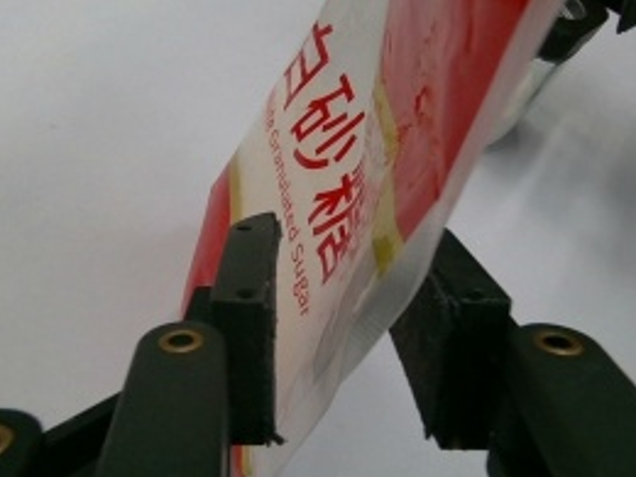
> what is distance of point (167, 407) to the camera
approx. 5.9 cm
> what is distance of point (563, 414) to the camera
approx. 6.1 cm
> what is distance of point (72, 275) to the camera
approx. 19.2 cm
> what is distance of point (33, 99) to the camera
approx. 23.7 cm
